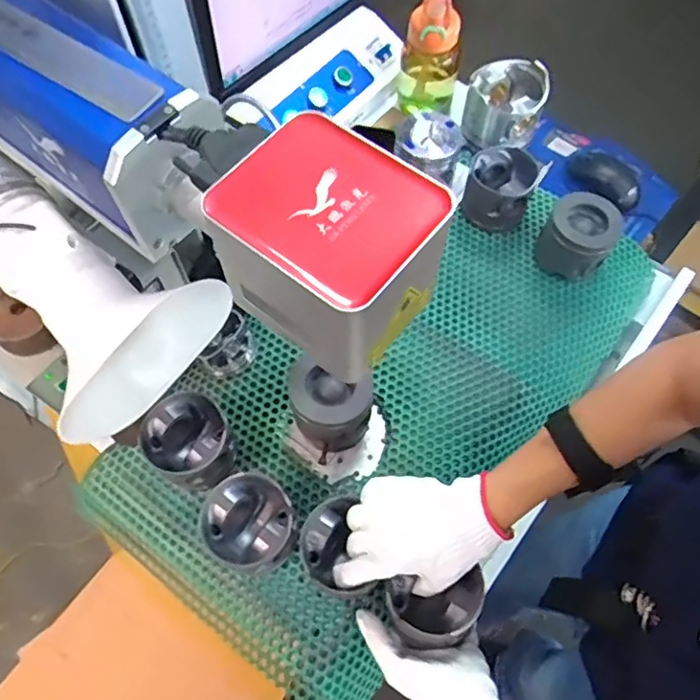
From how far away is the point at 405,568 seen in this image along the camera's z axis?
0.52 metres

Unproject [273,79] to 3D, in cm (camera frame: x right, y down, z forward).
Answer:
(-12.4, -43.7, 95.4)

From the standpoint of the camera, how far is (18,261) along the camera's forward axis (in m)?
0.51

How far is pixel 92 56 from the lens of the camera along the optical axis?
1.339 feet

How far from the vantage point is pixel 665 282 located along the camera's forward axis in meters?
0.88

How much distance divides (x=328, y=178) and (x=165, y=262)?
0.38 meters

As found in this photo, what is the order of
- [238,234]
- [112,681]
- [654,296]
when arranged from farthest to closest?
[112,681]
[654,296]
[238,234]

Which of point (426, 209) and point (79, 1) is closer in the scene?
point (426, 209)

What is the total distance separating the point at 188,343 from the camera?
21.80 inches

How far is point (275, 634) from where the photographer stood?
596mm

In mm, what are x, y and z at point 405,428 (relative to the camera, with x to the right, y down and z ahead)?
(66, 93, 694)

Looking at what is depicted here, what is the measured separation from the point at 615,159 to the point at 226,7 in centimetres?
63.6

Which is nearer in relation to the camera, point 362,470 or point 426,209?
point 426,209

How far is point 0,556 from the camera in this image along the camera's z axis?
4.592ft

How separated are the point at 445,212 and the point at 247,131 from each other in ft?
0.47

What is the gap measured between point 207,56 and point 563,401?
22.34 inches

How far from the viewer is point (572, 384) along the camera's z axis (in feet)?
2.49

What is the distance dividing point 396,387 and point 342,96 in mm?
492

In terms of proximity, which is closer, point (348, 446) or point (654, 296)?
point (348, 446)

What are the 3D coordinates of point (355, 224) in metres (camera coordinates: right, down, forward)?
(0.003, -0.070, 0.328)

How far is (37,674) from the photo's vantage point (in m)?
1.24

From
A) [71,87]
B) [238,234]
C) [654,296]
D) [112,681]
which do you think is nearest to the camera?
[238,234]

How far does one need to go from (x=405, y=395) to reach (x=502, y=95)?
1.744 ft
